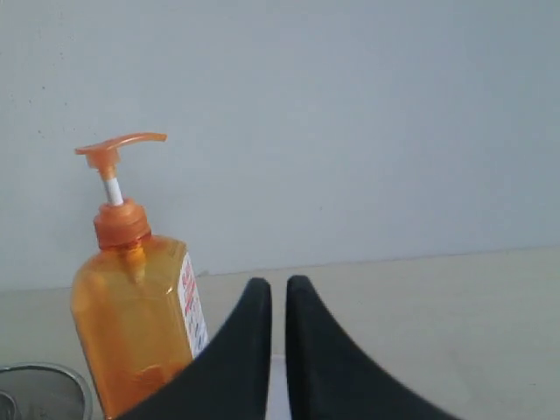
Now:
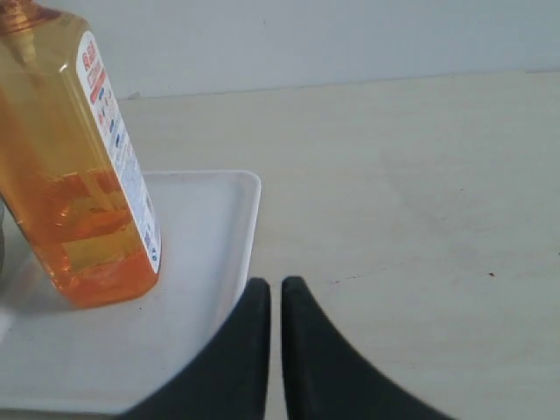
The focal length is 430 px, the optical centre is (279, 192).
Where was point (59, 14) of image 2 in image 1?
[167, 244]
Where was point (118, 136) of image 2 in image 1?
[200, 337]
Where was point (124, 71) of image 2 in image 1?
[198, 252]
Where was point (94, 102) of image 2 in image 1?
[186, 314]
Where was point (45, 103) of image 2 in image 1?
[151, 320]
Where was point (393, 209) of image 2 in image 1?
[462, 405]
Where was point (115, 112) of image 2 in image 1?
[199, 314]
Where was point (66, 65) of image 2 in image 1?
[171, 288]
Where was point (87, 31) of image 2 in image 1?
[186, 253]
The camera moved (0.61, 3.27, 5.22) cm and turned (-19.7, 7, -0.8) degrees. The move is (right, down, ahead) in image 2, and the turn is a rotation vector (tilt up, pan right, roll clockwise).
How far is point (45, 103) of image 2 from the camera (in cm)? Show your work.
Same point in image 1: (151, 320)
Lens distortion: small
With the camera's turn undone = (151, 320) rotated by (19.7, -7, 0.8) degrees = (97, 168)
Shift in y = 168 − 103 = 65 px
Pixels from centre = 168 − 192 = -24 px
Depth = (focal length × move down − pixels from centre × move ahead) ÷ shift = (430 × 3.27 − (-24) × 5.22) ÷ 65 = (1406.1 − (-125.28)) ÷ 65 = 1531.38 ÷ 65 = 23.6 cm
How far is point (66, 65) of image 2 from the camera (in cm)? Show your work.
Same point in image 1: (171, 288)
Lens distortion: small
With the camera's turn undone = (171, 288) rotated by (19.7, -7, 0.8) degrees = (115, 137)
Shift in y = 137 − 65 = 72 px
Pixels from centre = 137 − 192 = -55 px
Depth = (focal length × move down − pixels from centre × move ahead) ÷ shift = (430 × 3.27 − (-55) × 5.22) ÷ 72 = (1406.1 − (-287.1)) ÷ 72 = 1693.2 ÷ 72 = 23.5 cm
